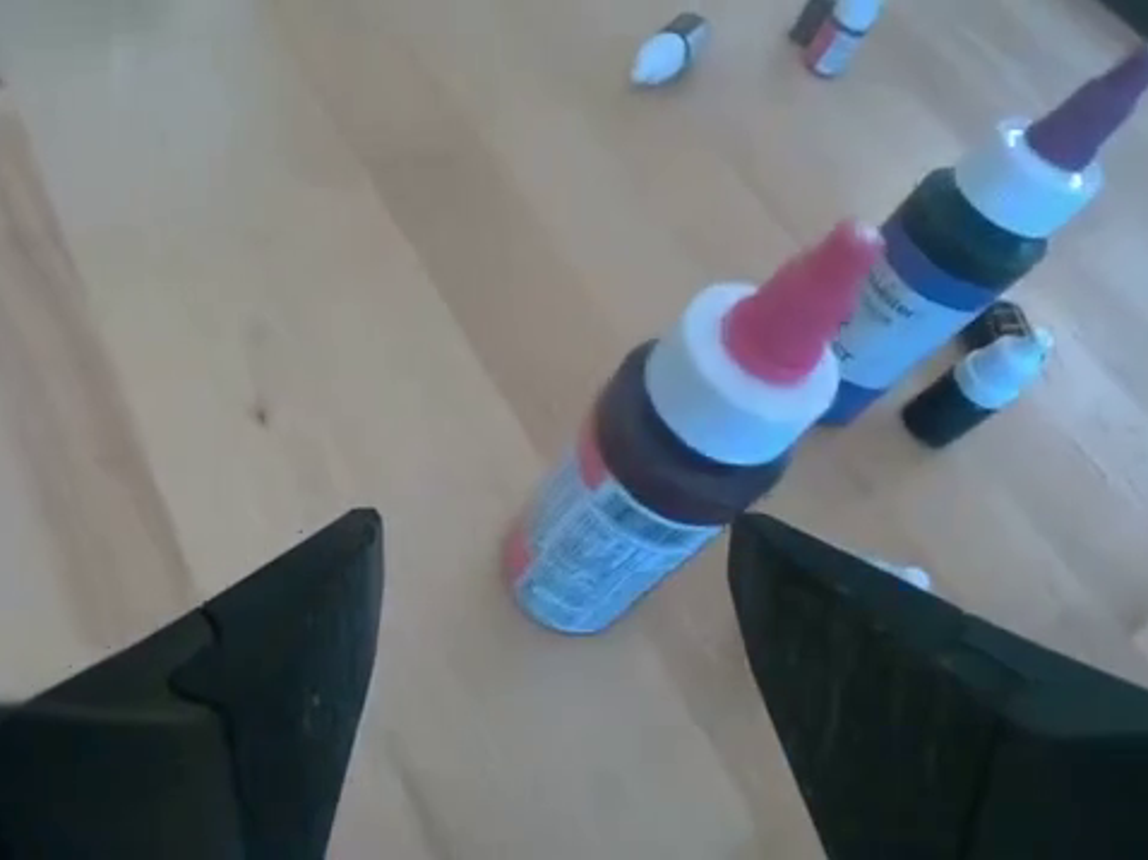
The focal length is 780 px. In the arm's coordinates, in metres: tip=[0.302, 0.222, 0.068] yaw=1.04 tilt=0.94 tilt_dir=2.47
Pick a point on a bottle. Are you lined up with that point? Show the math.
Bottle: at (712, 402)
Spot straight below the gripper: (468, 691)
Gap right in the picture ≈ 0.023 m
Gap up in the picture ≈ 0.024 m
Picture right, in the arm's axes = (cos(yaw), sin(yaw)) = (cos(1.04), sin(1.04)) = (0.506, 0.862)
Picture up, in the arm's axes = (-sin(yaw), cos(yaw)) = (-0.862, 0.506)
Move = gap right * picture right + gap up * picture up = 0.023 * (0.506, 0.862) + 0.024 * (-0.862, 0.506) = (-0.009, 0.032) m
New position = tip + move = (0.302, 0.222) + (-0.009, 0.032) = (0.293, 0.254) m
Length of the move = sqrt((-0.009)^2 + 0.032^2) = 0.033 m
Lined up (within 0.02 m)? 0.033 >= 0.02, so no
